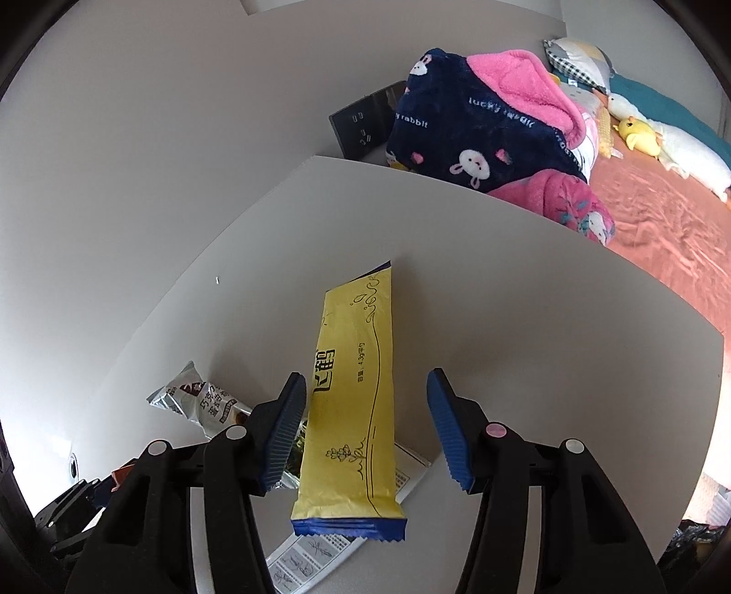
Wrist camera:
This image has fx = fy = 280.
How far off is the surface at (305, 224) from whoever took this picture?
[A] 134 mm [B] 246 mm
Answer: [B]
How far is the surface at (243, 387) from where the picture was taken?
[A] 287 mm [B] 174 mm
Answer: [B]
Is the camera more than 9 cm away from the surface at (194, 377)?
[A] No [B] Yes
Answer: [B]
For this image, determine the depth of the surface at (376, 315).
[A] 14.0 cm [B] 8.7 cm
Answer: [A]
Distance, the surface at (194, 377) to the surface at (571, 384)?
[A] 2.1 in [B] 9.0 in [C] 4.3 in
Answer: [B]
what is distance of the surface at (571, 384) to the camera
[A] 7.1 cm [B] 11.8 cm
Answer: [B]
